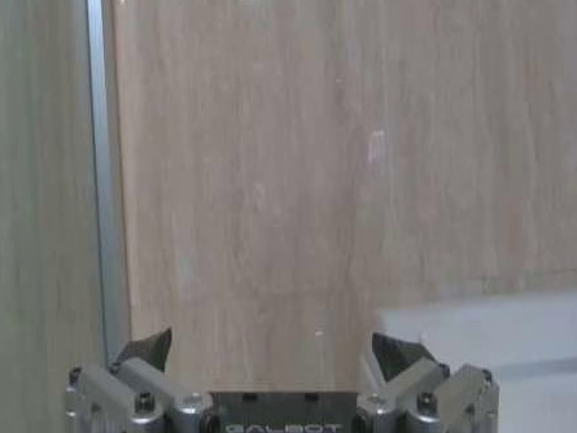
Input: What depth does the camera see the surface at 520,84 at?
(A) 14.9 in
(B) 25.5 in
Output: (B)
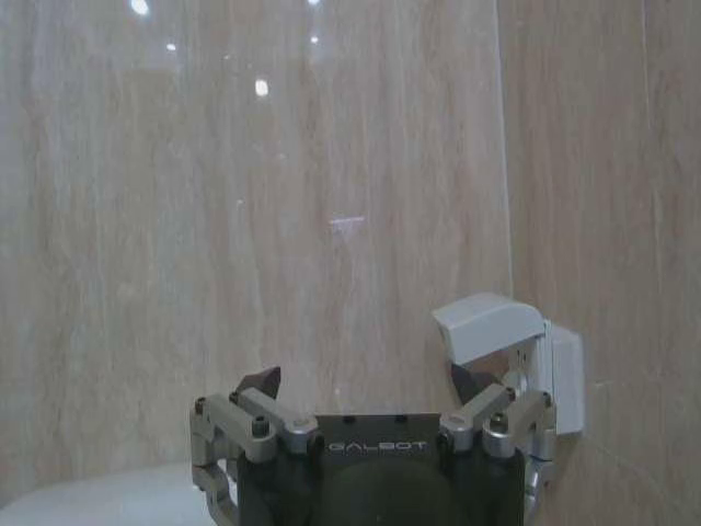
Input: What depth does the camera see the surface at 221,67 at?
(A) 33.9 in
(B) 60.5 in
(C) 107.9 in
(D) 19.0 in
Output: (D)
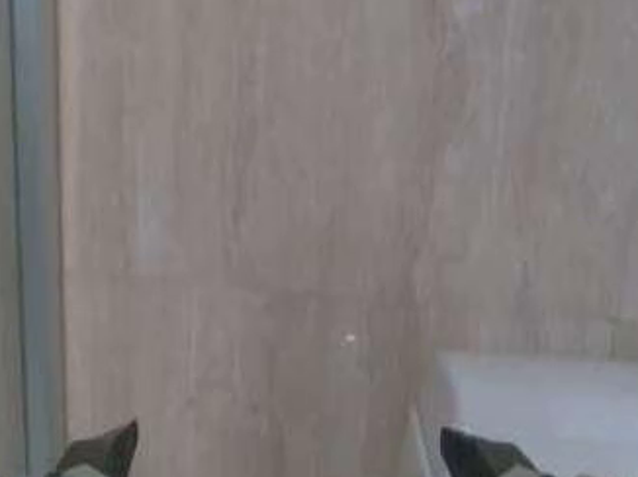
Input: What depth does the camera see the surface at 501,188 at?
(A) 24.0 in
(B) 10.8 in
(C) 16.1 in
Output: (A)
